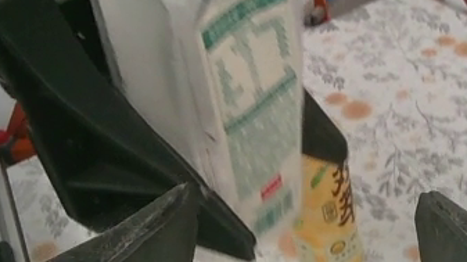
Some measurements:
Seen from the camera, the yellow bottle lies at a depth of 461 mm.
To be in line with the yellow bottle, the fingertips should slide 13 mm right.
